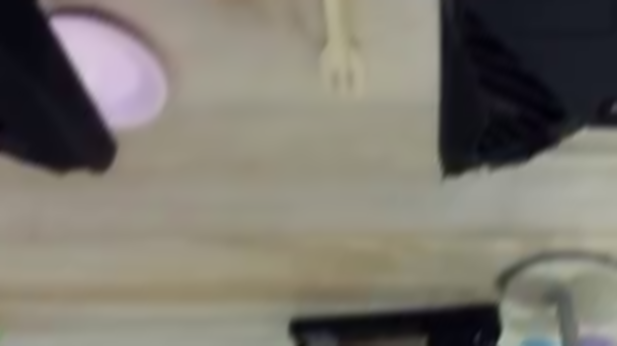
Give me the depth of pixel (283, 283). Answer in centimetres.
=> 60.1 cm
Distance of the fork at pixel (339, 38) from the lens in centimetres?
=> 40.8 cm
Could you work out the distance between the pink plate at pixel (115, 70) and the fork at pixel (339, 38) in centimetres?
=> 13.3 cm
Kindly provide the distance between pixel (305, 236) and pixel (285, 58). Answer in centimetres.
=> 16.7 cm
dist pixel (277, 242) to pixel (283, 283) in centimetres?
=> 5.6 cm
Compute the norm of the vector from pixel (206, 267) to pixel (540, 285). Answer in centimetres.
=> 26.7 cm
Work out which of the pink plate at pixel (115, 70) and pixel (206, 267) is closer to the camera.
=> the pink plate at pixel (115, 70)
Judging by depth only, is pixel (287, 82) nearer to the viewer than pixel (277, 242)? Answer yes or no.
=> yes
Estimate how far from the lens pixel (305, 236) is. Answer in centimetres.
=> 54.9 cm
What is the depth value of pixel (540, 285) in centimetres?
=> 54.7 cm
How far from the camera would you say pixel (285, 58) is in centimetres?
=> 42.6 cm
